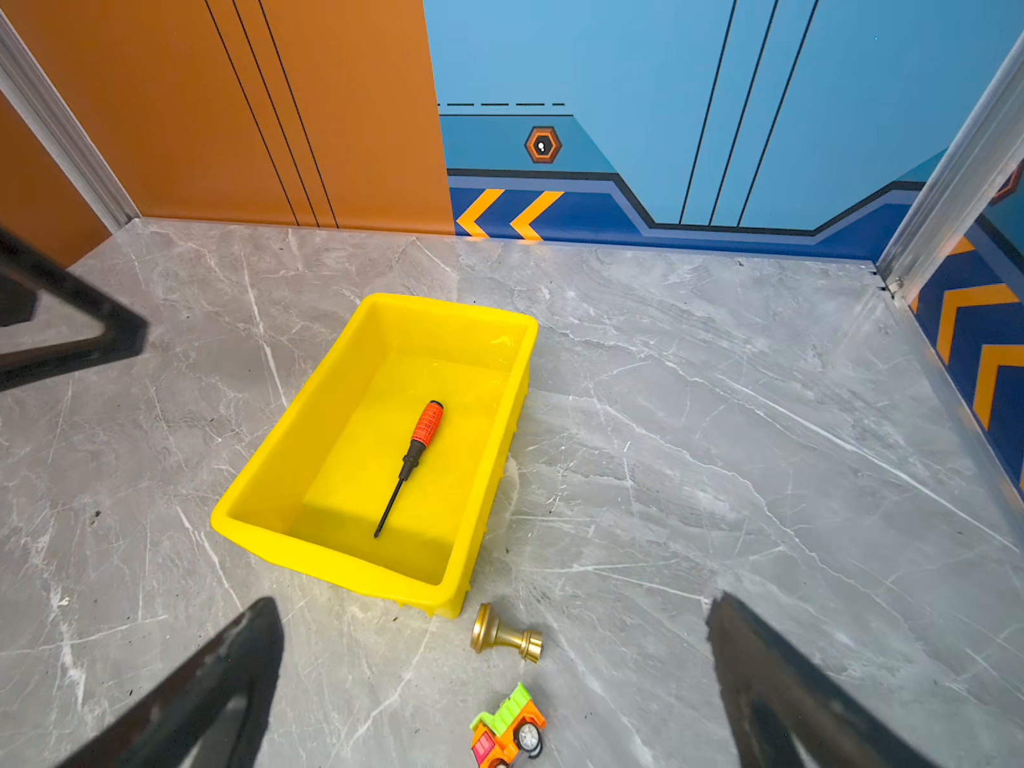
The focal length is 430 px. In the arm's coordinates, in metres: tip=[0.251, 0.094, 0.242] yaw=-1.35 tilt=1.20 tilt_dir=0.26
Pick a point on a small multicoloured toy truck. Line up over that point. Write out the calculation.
Small multicoloured toy truck: at (507, 728)
Spot straight below the gripper: (522, 720)
Error right in the image ≈ -0.009 m
Error up in the image ≈ -0.003 m
Image right, in the arm's axes = (cos(yaw), sin(yaw)) = (cos(-1.35), sin(-1.35)) = (0.219, -0.976)
Image up, in the arm's axes = (-sin(yaw), cos(yaw)) = (0.976, 0.219)
Move = error right × image right + error up × image up = -0.009 × (0.219, -0.976) + (-0.003) × (0.976, 0.219) = (-0.005, 0.008) m
New position = tip + move = (0.251, 0.094) + (-0.005, 0.008) = (0.246, 0.102) m
Length of the move = √((-0.005)² + 0.008²) = 0.009 m
Lined up already (within 0.02 m)? 0.009 < 0.02, so yes
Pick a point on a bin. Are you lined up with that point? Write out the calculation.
Bin: at (327, 566)
Spot straight below the gripper: (522, 720)
Error right in the image ≈ -0.114 m
Error up in the image ≈ 0.068 m
Image right, in the arm's axes = (cos(yaw), sin(yaw)) = (cos(-1.35), sin(-1.35)) = (0.219, -0.976)
Image up, in the arm's axes = (-sin(yaw), cos(yaw)) = (0.976, 0.219)
Move = error right × image right + error up × image up = -0.114 × (0.219, -0.976) + 0.068 × (0.976, 0.219) = (0.041, 0.126) m
New position = tip + move = (0.251, 0.094) + (0.041, 0.126) = (0.292, 0.220) m
Length of the move = √(0.041² + 0.126²) = 0.133 m
Lined up (within 0.02 m)? 0.133 ≥ 0.02, so no
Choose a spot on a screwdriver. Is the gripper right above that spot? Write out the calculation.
Screwdriver: at (417, 445)
Spot straight below the gripper: (522, 720)
Error right in the image ≈ -0.086 m
Error up in the image ≈ 0.185 m
Image right, in the arm's axes = (cos(yaw), sin(yaw)) = (cos(-1.35), sin(-1.35)) = (0.219, -0.976)
Image up, in the arm's axes = (-sin(yaw), cos(yaw)) = (0.976, 0.219)
Move = error right × image right + error up × image up = -0.086 × (0.219, -0.976) + 0.185 × (0.976, 0.219) = (0.162, 0.124) m
New position = tip + move = (0.251, 0.094) + (0.162, 0.124) = (0.413, 0.218) m
Length of the move = √(0.162² + 0.124²) = 0.204 m
Lined up (within 0.02 m)? 0.204 ≥ 0.02, so no
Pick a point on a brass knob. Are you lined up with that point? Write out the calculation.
Brass knob: at (502, 635)
Spot straight below the gripper: (522, 720)
Error right in the image ≈ -0.012 m
Error up in the image ≈ 0.043 m
Image right, in the arm's axes = (cos(yaw), sin(yaw)) = (cos(-1.35), sin(-1.35)) = (0.219, -0.976)
Image up, in the arm's axes = (-sin(yaw), cos(yaw)) = (0.976, 0.219)
Move = error right × image right + error up × image up = -0.012 × (0.219, -0.976) + 0.043 × (0.976, 0.219) = (0.039, 0.021) m
New position = tip + move = (0.251, 0.094) + (0.039, 0.021) = (0.290, 0.115) m
Length of the move = √(0.039² + 0.021²) = 0.044 m
Lined up (within 0.02 m)? 0.044 ≥ 0.02, so no
